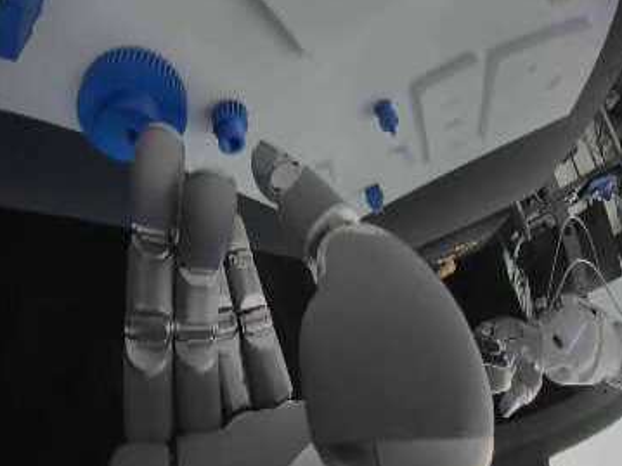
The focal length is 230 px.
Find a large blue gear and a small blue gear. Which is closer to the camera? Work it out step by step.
Large blue gear: at (125, 97), depth: about 8.1 cm
Small blue gear: at (231, 118), depth: about 11.4 cm
Compare the depths: 8.1 < 11.4
Answer: large blue gear
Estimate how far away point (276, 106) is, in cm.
13.3
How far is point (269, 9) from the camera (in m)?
0.080
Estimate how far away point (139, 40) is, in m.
0.073
